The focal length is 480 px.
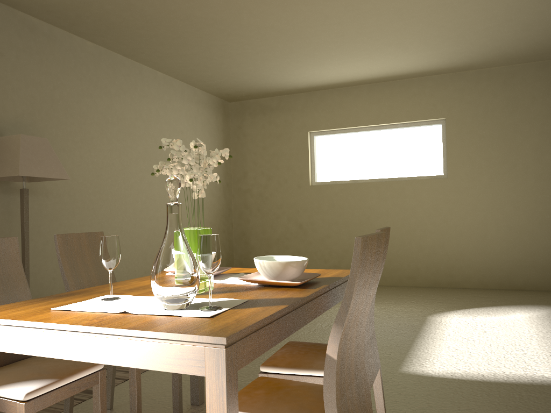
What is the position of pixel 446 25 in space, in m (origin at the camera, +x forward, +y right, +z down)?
(4.92, 1.76, -1.87)

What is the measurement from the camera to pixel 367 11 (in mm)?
4535

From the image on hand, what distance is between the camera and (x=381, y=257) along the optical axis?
1.60m

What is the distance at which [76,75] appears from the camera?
4.91 metres

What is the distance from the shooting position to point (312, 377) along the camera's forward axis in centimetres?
189

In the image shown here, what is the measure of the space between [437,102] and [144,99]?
399 centimetres

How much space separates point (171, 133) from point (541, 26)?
4.52 meters

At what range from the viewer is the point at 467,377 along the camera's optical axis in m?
3.08

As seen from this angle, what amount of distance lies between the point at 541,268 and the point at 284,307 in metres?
5.84

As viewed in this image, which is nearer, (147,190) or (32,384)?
(32,384)

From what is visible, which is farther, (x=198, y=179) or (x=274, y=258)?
(x=274, y=258)

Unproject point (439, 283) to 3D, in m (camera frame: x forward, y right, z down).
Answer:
(6.69, 2.30, 1.08)

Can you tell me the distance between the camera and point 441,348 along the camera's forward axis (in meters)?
3.74

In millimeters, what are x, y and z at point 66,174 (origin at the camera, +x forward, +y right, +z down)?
(4054, -1776, -272)

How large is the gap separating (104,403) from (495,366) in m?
2.58

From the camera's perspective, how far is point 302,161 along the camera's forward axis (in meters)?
7.49

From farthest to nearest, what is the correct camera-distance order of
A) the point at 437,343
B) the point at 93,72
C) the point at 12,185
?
the point at 93,72
the point at 12,185
the point at 437,343

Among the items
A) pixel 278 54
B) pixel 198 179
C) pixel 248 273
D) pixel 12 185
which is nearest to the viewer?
pixel 198 179

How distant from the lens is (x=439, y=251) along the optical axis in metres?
6.69

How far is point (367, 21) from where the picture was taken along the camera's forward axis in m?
4.77

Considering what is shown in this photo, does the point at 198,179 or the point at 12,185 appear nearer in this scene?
the point at 198,179

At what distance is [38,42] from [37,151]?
1299 millimetres

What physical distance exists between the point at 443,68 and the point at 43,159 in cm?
506
